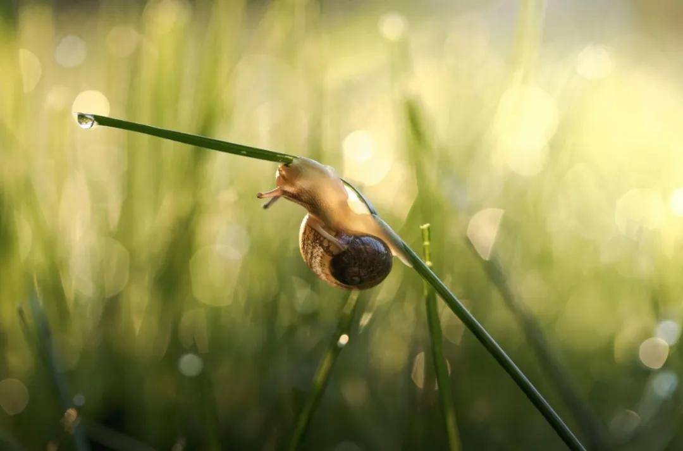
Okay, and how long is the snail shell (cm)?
~1.3 cm.
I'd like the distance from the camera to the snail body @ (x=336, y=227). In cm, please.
~14.3 cm.
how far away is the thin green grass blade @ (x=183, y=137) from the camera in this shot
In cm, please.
~11.5 cm.
